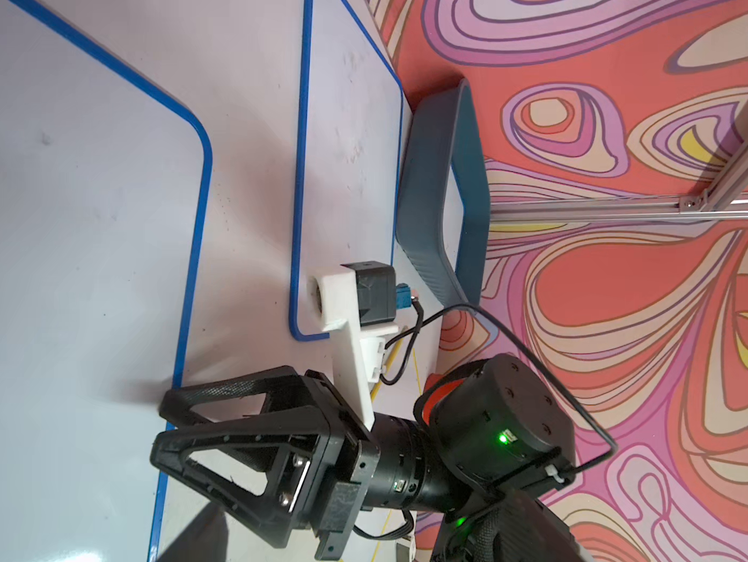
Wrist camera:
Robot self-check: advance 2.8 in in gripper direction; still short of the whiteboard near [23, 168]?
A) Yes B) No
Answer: A)
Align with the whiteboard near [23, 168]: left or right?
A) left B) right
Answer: A)
